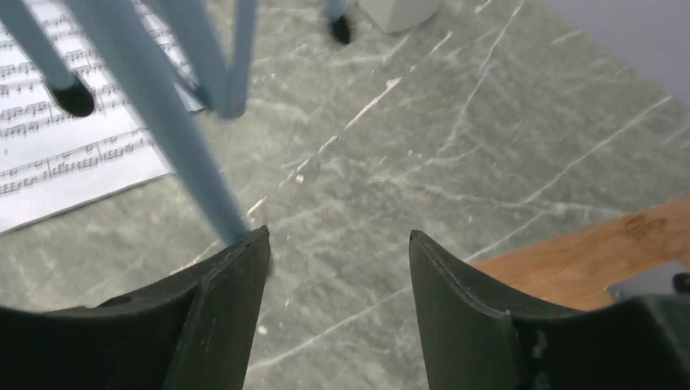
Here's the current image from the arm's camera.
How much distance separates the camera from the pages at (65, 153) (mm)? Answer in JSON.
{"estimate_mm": 322}
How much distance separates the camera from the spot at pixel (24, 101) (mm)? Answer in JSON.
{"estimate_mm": 334}
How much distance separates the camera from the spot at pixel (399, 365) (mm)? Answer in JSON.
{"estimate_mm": 300}
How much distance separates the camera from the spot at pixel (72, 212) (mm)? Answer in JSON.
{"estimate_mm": 306}
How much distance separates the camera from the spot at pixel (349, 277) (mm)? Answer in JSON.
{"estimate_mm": 321}
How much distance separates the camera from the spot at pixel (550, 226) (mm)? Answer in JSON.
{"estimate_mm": 374}
